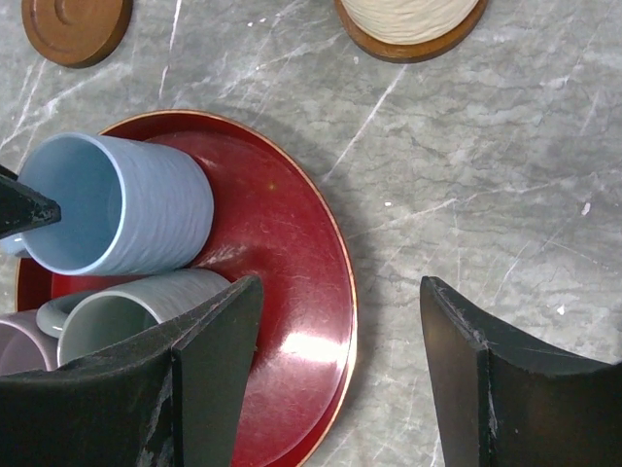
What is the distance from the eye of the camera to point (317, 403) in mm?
314

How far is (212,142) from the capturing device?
1.123 feet

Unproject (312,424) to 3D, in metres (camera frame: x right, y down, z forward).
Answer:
(0.002, 0.142, 0.316)

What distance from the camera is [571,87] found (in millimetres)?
253

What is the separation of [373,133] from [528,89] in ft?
0.352

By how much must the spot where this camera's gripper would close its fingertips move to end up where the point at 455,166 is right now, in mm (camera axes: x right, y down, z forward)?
(88, -64, 131)

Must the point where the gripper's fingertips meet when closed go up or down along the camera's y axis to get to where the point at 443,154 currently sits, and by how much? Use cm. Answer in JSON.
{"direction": "up", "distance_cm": 7.3}

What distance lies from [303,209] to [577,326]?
0.663ft

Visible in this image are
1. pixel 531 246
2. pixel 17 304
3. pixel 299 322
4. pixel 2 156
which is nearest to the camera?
pixel 531 246

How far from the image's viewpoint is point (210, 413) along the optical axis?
0.101 meters

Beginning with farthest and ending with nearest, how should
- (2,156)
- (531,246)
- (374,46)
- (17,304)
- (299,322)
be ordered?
(2,156) > (17,304) > (299,322) > (374,46) > (531,246)

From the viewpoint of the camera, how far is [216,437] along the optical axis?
0.105 m

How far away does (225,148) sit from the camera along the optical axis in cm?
33.8

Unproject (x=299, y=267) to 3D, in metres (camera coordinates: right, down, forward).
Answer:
(-0.007, 0.025, 0.318)

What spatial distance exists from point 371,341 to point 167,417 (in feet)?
0.777

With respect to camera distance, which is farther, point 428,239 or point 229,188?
point 229,188

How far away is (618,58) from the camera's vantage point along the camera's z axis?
244 mm

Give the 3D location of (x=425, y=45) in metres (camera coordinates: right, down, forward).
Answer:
(0.077, -0.126, 0.275)

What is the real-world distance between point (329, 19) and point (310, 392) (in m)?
0.277

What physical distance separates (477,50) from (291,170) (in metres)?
0.155

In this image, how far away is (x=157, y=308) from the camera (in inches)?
10.42

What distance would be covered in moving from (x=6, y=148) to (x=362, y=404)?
15.84 inches

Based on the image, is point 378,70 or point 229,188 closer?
point 378,70

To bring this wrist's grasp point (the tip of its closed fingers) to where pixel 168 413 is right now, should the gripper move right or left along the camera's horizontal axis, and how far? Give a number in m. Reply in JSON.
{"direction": "left", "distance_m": 0.037}

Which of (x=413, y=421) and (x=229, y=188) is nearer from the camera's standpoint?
(x=413, y=421)

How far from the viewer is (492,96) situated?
0.890ft

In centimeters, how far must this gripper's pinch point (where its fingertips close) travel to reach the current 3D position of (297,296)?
17.4
